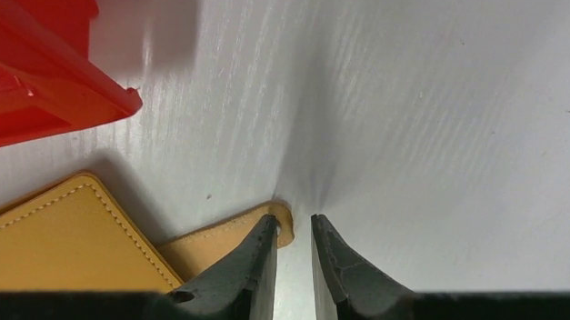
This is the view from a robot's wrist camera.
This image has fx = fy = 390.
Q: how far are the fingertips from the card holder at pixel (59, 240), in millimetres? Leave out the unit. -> 87
